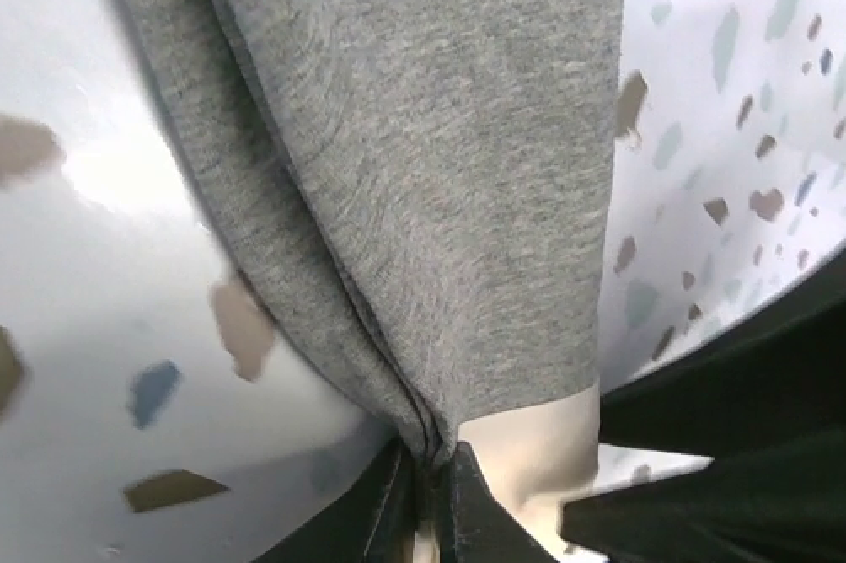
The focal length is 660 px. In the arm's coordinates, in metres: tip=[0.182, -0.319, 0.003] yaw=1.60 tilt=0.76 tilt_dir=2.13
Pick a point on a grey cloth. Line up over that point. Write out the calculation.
Grey cloth: pixel (390, 101)
Spot straight below the gripper: (417, 445)
Error right in the image ~ -0.008 m
Error up in the image ~ 0.076 m
Image right, in the arm's axes = (cos(yaw), sin(yaw)) = (cos(1.60), sin(1.60)) = (-0.029, 1.000)
Image up, in the arm's axes = (-sin(yaw), cos(yaw)) = (-1.000, -0.029)
Move = error right * image right + error up * image up = -0.008 * (-0.029, 1.000) + 0.076 * (-1.000, -0.029) = (-0.076, -0.010) m
Goal = tip + move = (0.182, -0.319) + (-0.076, -0.010) = (0.106, -0.329) m
Distance to move = sqrt((-0.076)**2 + (-0.010)**2) = 0.077 m
Lined up already (within 0.02 m)? 0.077 >= 0.02, so no
